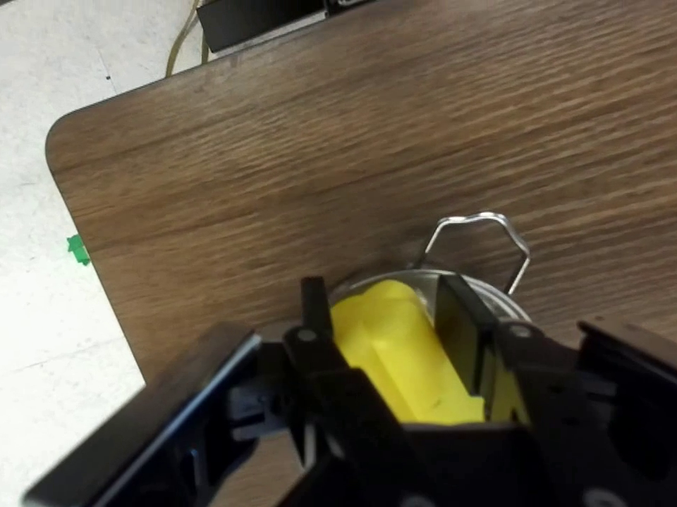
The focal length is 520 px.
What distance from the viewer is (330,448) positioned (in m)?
0.088

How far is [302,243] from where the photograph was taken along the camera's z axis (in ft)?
0.717

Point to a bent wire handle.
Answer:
(471,219)

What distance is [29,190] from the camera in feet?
3.058

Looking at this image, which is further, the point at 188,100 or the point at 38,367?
the point at 38,367

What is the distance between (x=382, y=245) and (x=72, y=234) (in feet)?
2.972

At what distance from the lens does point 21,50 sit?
2.820 ft

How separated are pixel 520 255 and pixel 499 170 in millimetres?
37

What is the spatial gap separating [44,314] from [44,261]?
110mm

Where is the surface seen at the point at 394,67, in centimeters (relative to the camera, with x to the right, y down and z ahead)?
(2.1, -7.2, 20.1)

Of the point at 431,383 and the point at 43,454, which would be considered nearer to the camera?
the point at 431,383

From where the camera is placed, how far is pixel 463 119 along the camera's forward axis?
207 millimetres

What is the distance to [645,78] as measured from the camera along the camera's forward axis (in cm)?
20.4

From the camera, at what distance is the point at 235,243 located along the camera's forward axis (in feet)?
0.716

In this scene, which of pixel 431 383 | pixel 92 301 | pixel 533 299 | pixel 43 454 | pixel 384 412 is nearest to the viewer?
pixel 384 412

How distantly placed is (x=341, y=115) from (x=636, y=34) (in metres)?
0.112

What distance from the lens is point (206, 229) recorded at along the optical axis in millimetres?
217

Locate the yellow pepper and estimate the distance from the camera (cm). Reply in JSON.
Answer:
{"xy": [393, 345], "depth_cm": 16.2}

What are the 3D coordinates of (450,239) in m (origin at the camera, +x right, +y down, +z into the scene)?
(0.046, -0.006, 0.219)
